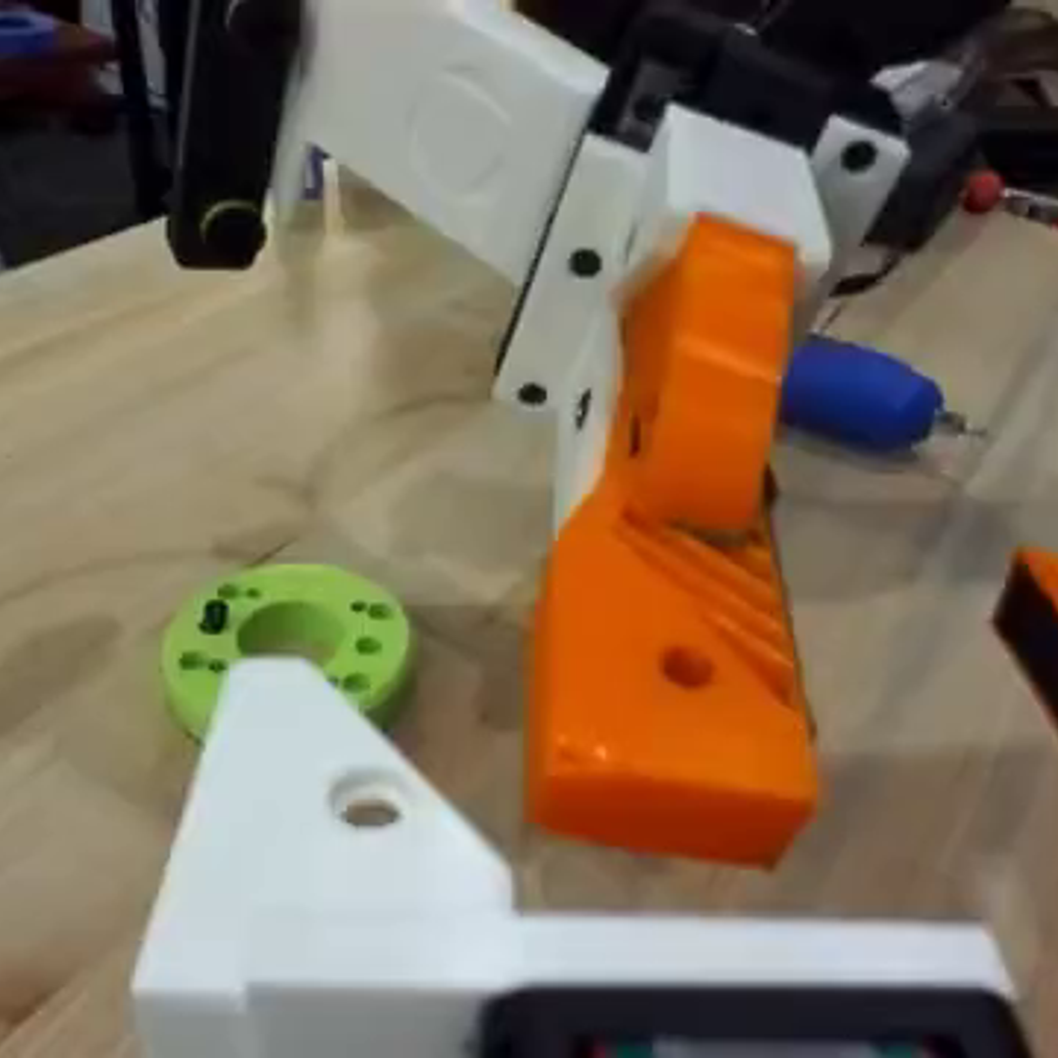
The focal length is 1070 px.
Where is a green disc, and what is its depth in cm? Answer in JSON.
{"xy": [298, 612], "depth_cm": 40.4}
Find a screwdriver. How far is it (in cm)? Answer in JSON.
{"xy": [859, 398], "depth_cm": 52.8}
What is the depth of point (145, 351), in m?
0.588
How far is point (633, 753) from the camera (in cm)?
14.5
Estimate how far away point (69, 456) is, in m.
0.503
